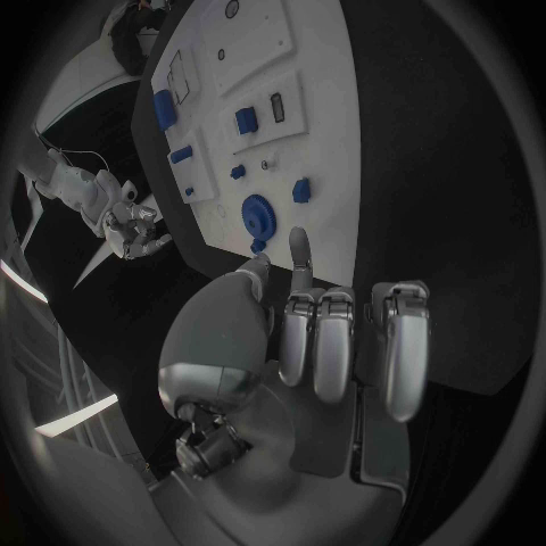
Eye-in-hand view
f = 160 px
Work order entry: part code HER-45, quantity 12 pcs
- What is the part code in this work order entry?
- The part code is HER-45.
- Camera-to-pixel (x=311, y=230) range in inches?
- 7.6 inches
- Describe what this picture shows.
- A wrist camera looks past a grey robotic hand at a white board holding several blue parts, with another robotic hand off to the left.
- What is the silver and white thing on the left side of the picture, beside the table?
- It is another robotic arm with a hand.
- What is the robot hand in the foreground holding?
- Nothing that can be clearly seen.
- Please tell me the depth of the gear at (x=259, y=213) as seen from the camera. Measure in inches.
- 8.3 inches
